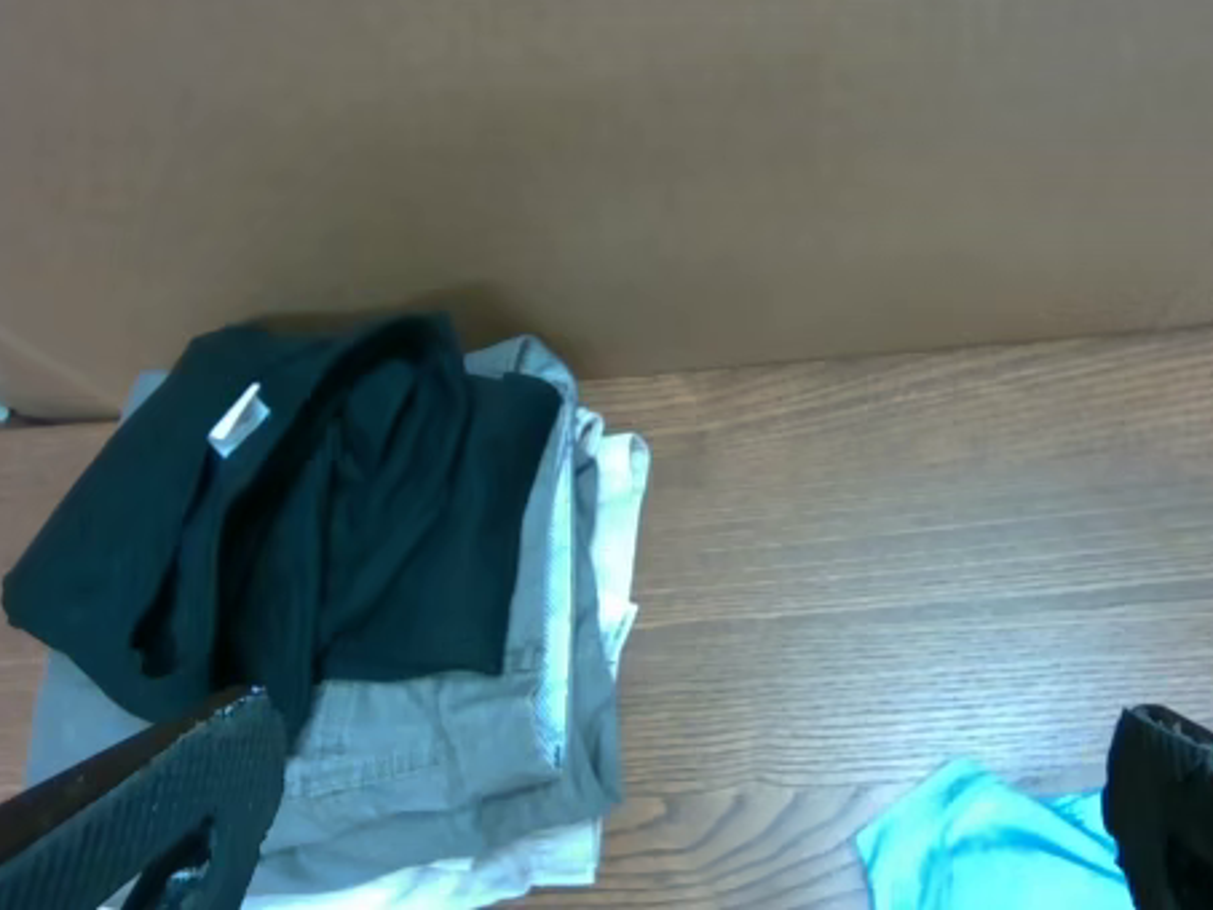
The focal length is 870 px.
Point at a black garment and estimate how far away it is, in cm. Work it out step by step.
Position in the image: (282, 566)
Edge pixels: (69, 497), (517, 538)
Size in the image = √((517 − 69)² + (538 − 497)²) = 450 px
Real size ≈ 19.7 cm
Distance from the camera = focal length × real size / size in the image = 870 × 19.7 / 450 = 38.1 cm
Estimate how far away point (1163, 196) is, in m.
0.43
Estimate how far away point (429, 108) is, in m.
0.35
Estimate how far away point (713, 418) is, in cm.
54.3
